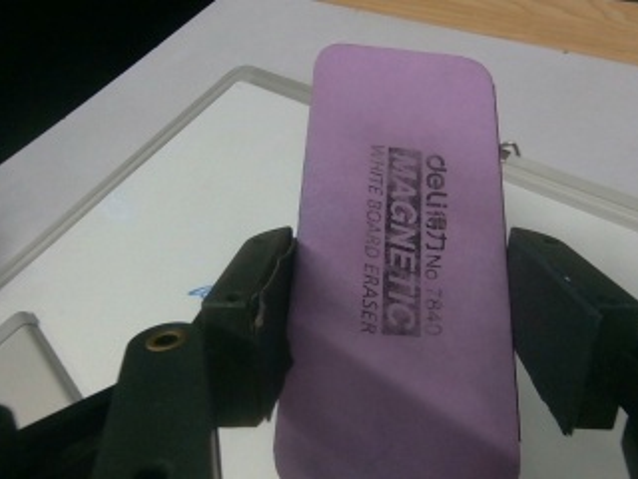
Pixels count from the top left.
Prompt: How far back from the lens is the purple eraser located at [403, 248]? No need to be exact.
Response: 9 cm.

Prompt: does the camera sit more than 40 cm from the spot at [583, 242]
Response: No.

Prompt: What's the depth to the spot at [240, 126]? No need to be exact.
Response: 34 cm.

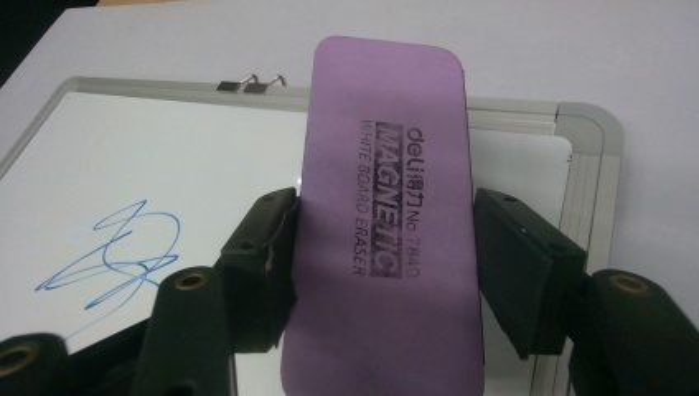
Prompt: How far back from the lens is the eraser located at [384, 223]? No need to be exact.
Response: 9 cm.

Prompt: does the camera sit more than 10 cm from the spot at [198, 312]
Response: No.

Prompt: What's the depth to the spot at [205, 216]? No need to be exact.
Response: 21 cm.

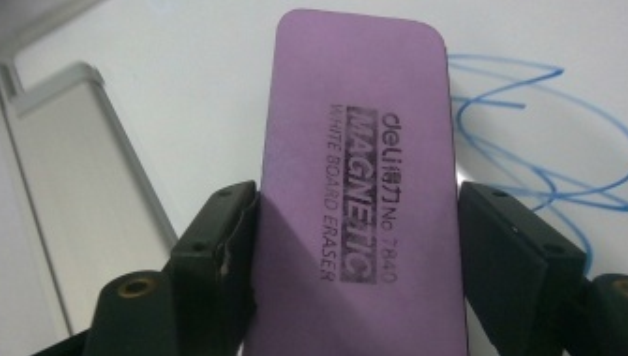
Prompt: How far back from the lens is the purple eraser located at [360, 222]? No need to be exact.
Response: 9 cm.

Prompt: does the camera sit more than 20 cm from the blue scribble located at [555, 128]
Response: No.

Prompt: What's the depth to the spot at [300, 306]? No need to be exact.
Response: 9 cm.

